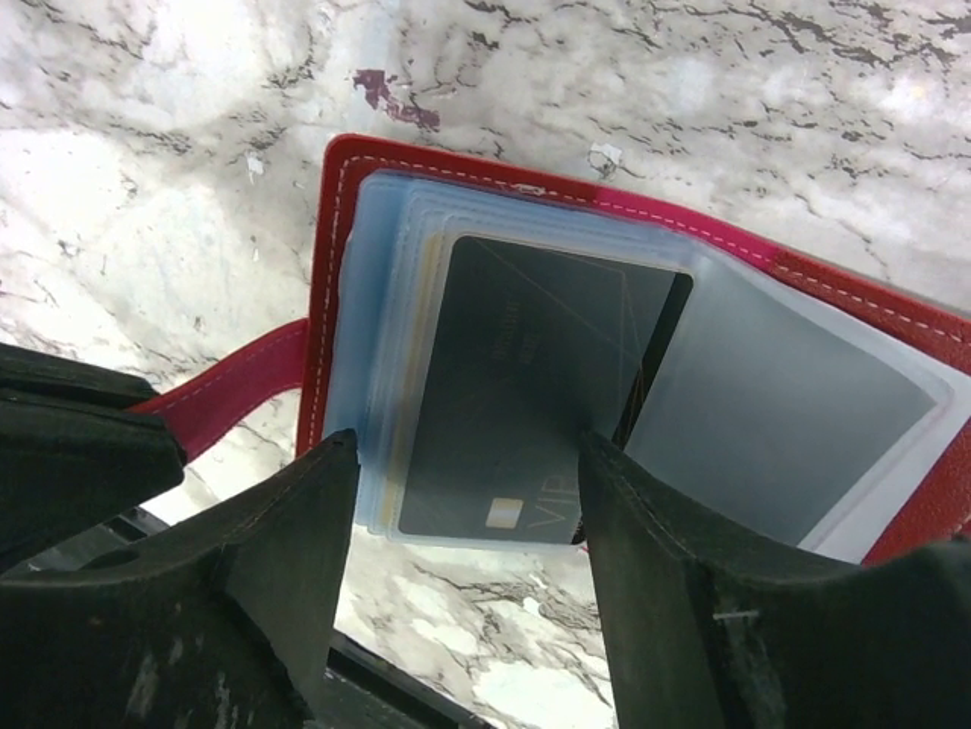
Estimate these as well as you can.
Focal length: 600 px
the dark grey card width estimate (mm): 49
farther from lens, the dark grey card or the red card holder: dark grey card
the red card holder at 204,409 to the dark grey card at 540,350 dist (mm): 72
